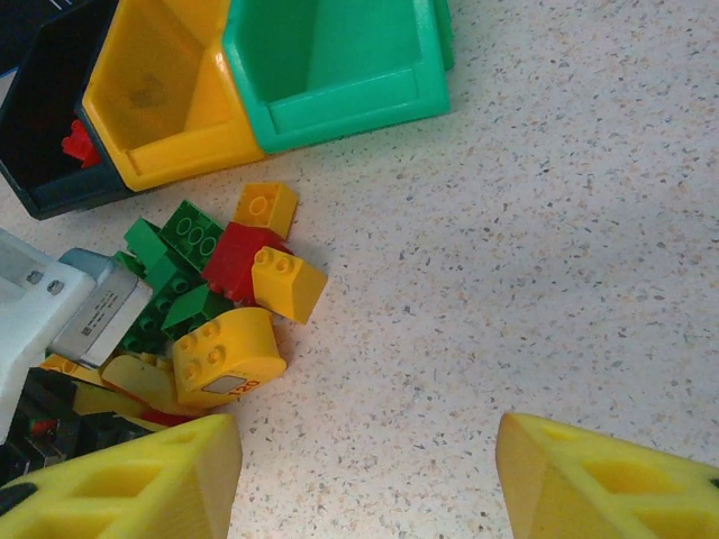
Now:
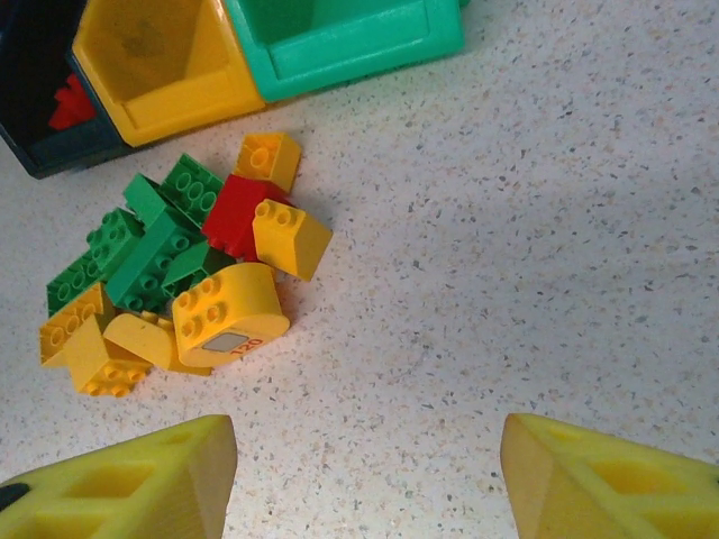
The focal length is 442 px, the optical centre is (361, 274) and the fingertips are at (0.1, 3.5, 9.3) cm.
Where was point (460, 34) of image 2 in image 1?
[445, 97]
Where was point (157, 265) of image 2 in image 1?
[157, 307]
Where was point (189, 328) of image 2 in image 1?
[190, 371]
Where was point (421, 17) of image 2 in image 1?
[411, 82]
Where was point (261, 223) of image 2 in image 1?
[260, 269]
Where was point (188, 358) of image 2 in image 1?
[187, 400]
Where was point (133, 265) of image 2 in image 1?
[133, 306]
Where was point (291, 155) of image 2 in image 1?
[288, 203]
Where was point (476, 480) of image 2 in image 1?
[467, 519]
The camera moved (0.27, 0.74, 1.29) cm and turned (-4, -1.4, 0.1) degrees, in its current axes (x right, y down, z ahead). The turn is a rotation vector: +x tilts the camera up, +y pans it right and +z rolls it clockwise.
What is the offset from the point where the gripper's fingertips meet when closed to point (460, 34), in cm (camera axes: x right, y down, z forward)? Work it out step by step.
Same point in image 1: (445, 97)
Lens distortion: small, but the parallax is too slight for a reliable depth
Estimated depth ≈ 21.3 cm
Right of the camera = (x - centre x) * depth / focal length = (460 - 361) * 21.3 / 442 = 4.8 cm
Down from the camera = (y - centre y) * depth / focal length = (34 - 274) * 21.3 / 442 = -11.6 cm
From the fingertips = (right, down, depth) - fingertips = (4.8, -11.6, 21.3) - (0.1, 3.5, 9.3) = (4.7, -15.1, 12.0) cm
If I closed now, would that point be between the fingertips? no
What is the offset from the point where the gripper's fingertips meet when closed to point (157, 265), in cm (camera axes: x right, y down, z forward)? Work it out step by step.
Same point in image 1: (157, 307)
Lens distortion: small
Without the rotation = (157, 307) rotated by (4, 1.4, -0.1) degrees = (171, 276)
Disparity in x = 171 - 157 = 14 px
Pixels from centre = 171 - 361 = -190 px
Depth = (focal length * move right - pixels from centre * move ahead) / disparity = (442 * 0.27 - (-190) * 1.29) / 14 = (119.34 - (-245.1)) / 14 = 364.44 / 14 = 26.0 cm
Right of the camera = (x - centre x) * depth / focal length = (157 - 361) * 26.0 / 442 = -12.0 cm
Down from the camera = (y - centre y) * depth / focal length = (265 - 274) * 26.0 / 442 = -0.5 cm
From the fingertips = (right, down, depth) - fingertips = (-12.0, -0.5, 26.0) - (0.1, 3.5, 9.3) = (-12.1, -4.0, 16.7) cm
If I closed now, would that point be between the fingertips? no
